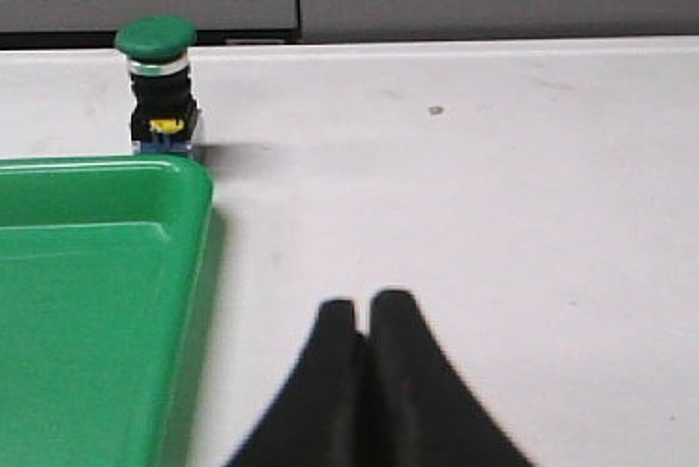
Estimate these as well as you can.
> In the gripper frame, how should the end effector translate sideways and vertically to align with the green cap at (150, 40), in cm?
10.3 centimetres to the left / 4.8 centimetres down
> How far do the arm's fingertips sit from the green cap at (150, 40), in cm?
33.5 centimetres
